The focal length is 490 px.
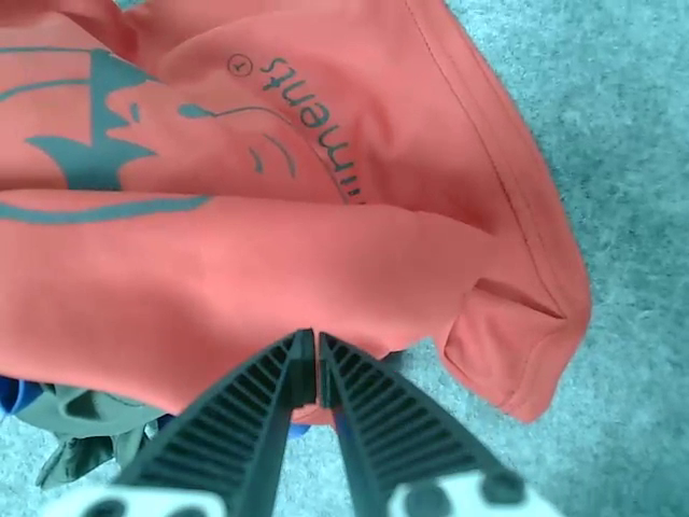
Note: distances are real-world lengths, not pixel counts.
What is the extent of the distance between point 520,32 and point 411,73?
5.3 centimetres

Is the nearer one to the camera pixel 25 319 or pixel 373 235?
pixel 25 319

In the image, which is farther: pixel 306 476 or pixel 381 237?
pixel 306 476

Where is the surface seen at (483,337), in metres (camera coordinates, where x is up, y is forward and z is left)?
(-0.035, 0.211, -0.064)

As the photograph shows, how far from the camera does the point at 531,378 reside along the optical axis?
212 millimetres

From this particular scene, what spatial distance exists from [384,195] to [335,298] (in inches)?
3.06

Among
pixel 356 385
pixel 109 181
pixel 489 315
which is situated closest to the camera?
pixel 356 385

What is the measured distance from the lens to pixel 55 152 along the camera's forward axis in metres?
0.14

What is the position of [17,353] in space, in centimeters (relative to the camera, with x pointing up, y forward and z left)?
(-2.3, 11.4, 7.3)

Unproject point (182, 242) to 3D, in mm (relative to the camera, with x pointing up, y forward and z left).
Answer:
(3, 134, 42)

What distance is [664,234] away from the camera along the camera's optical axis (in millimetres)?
219

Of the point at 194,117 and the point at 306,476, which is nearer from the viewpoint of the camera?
the point at 194,117

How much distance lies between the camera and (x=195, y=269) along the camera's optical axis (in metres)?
0.14

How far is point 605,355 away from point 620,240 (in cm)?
5.3

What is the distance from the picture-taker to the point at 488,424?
0.23 m

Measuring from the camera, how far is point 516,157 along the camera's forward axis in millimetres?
209

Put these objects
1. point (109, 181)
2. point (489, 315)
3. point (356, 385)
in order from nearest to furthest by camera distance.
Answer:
point (356, 385)
point (109, 181)
point (489, 315)

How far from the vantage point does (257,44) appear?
0.734 feet

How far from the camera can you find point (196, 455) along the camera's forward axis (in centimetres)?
8.5

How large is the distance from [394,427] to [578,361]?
6.63 inches

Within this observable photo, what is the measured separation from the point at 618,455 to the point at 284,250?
0.19 metres

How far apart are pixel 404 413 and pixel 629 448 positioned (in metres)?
0.19

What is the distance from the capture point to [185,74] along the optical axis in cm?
21.7
